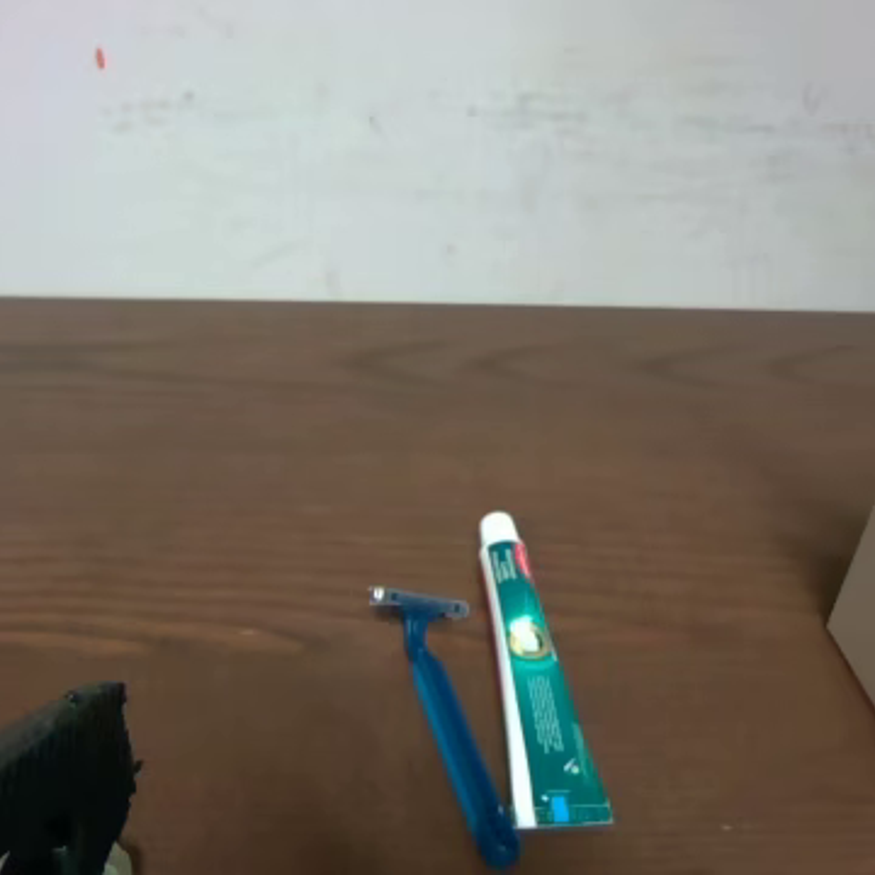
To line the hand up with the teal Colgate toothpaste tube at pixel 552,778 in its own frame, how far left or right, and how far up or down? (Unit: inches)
0.8 in right; 5.8 in down
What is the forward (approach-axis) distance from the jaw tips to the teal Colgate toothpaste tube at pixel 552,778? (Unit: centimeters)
11.6 cm
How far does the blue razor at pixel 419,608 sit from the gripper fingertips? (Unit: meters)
0.245 m
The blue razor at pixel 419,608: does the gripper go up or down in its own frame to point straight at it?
down
